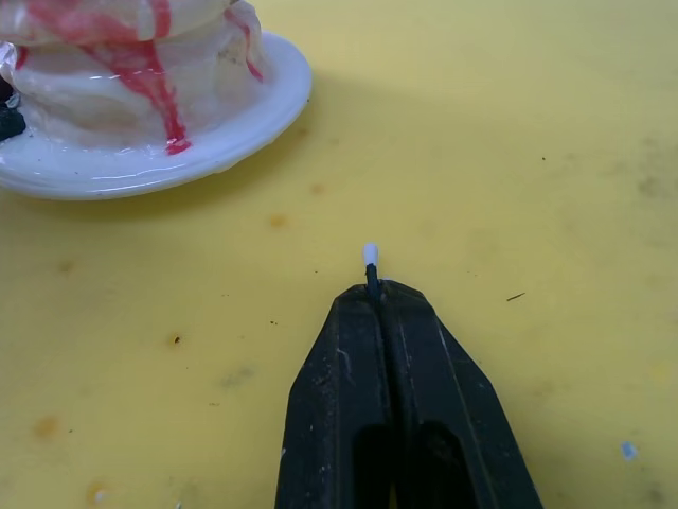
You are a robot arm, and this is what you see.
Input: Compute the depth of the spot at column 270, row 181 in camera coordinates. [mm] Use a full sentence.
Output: The depth of the spot at column 270, row 181 is 136 mm.
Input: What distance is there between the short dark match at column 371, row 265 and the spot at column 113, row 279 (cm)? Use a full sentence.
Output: The distance from the short dark match at column 371, row 265 to the spot at column 113, row 279 is 6.9 cm.
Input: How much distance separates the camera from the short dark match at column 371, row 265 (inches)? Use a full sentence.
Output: In this image, the depth of the short dark match at column 371, row 265 is roughly 4.3 in.
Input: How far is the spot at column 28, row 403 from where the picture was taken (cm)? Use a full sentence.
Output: From where the picture was taken, the spot at column 28, row 403 is about 8.9 cm away.
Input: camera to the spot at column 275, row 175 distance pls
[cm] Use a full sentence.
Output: The estimated depth of the spot at column 275, row 175 from the camera is 13.8 cm.
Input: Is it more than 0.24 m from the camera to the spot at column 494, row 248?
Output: No.
